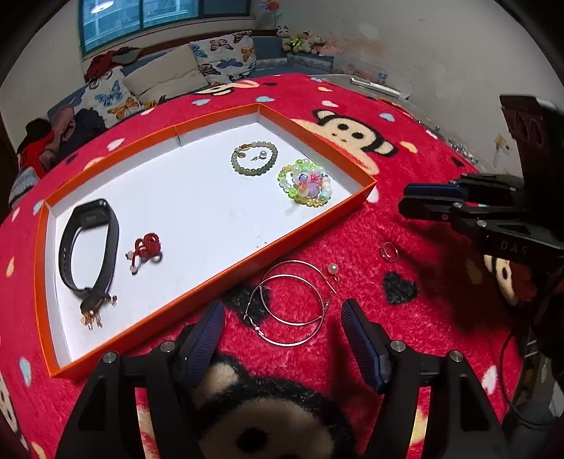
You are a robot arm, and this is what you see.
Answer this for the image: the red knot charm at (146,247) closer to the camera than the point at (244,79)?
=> yes
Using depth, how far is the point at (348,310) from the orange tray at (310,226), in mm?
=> Estimated: 61 mm.
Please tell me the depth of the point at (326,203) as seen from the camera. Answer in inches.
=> Roughly 7.4 in.
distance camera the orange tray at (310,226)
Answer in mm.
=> The orange tray at (310,226) sits about 141 mm away.
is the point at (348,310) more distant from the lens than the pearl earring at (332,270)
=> no
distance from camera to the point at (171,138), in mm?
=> It's roughly 201 mm from the lens.
